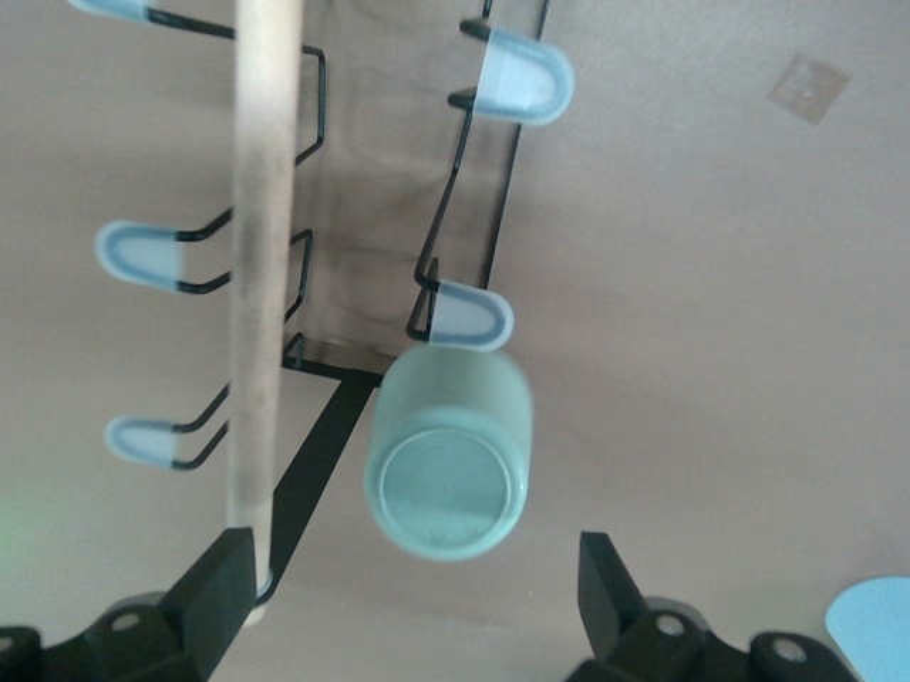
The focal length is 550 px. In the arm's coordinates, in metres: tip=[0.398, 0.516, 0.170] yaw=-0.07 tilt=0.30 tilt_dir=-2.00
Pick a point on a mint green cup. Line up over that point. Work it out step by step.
Mint green cup: pixel (452, 419)
Spot straight below the gripper: (438, 469)
Gap right in the image ≈ 0.005 m
Gap up in the image ≈ 0.018 m
Image right, in the arm's axes = (cos(yaw), sin(yaw)) = (cos(-0.07), sin(-0.07)) = (0.998, -0.070)
Image up, in the arm's axes = (-sin(yaw), cos(yaw)) = (0.070, 0.998)
Move = gap right × image right + gap up × image up = 0.005 × (0.998, -0.070) + 0.018 × (0.070, 0.998) = (0.006, 0.018) m
New position = tip + move = (0.398, 0.516) + (0.006, 0.018) = (0.404, 0.534) m
Distance to move = √(0.006² + 0.018²) = 0.019 m
Lined up before moving (within 0.02 m)? 0.019 < 0.02, so yes
